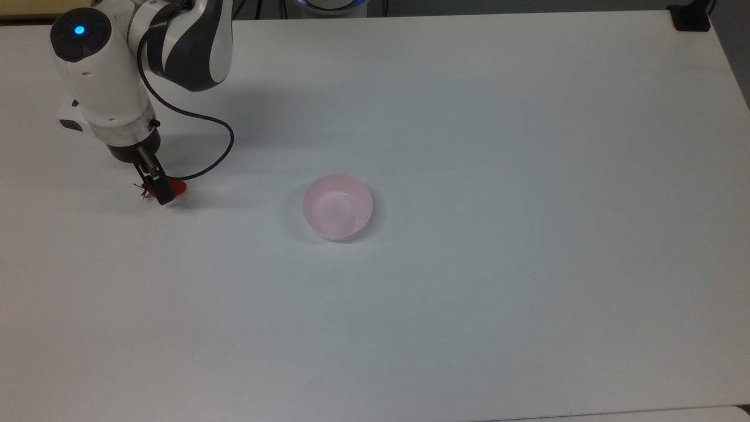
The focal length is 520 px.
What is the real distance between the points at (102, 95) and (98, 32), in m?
0.075
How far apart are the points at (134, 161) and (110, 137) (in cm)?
7.3
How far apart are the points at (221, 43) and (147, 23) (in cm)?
9.1
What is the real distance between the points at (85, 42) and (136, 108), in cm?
11.5
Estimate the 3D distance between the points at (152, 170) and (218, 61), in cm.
22.9
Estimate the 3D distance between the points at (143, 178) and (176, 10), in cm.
28.0
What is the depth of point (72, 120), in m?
0.710
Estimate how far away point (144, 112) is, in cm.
70.9
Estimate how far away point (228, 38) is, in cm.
69.0
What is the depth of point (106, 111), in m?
0.665
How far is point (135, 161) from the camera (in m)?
0.780
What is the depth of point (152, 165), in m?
0.808
